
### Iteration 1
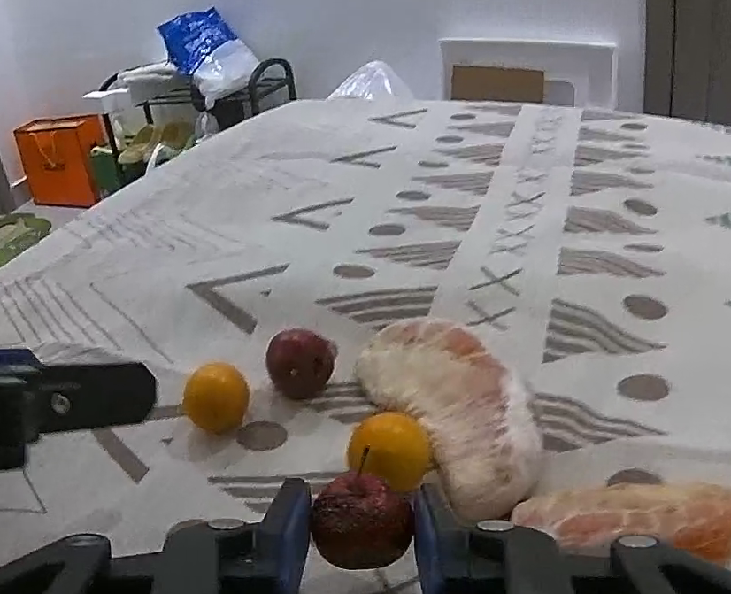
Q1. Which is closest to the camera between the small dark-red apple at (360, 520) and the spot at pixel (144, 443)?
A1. small dark-red apple at (360, 520)


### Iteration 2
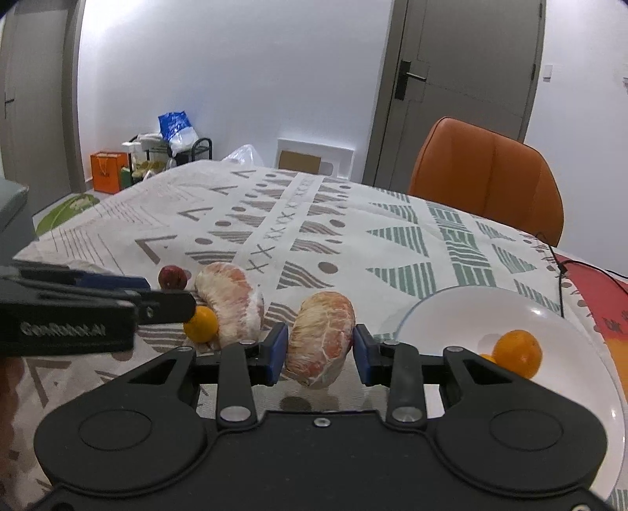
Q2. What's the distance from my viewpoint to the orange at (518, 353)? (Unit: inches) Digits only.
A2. 6.4

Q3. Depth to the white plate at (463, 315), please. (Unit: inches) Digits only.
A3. 8.0


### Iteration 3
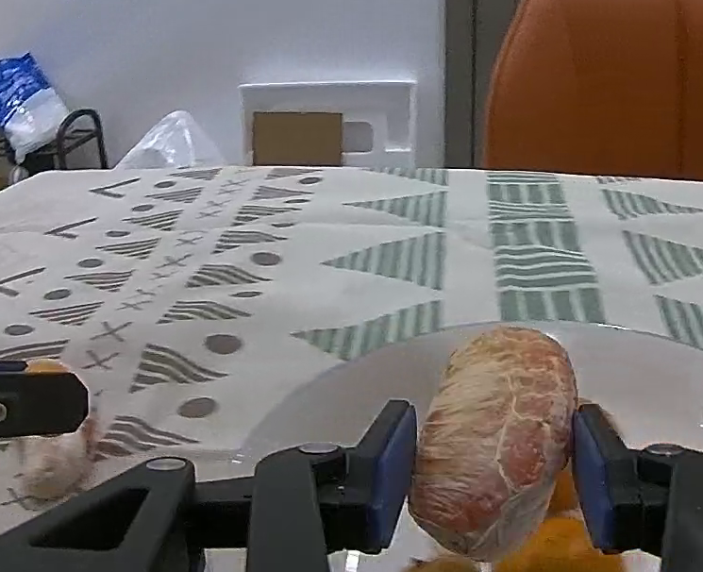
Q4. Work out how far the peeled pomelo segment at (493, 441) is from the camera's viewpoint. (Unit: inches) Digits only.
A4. 5.1

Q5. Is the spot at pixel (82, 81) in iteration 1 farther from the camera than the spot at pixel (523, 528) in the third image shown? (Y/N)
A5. Y

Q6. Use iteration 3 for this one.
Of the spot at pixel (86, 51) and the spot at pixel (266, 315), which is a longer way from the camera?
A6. spot at pixel (86, 51)

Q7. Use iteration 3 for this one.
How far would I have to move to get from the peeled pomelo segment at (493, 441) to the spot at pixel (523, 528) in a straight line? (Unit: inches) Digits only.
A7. 0.7

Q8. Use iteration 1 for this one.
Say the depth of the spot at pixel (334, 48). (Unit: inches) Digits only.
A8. 70.8

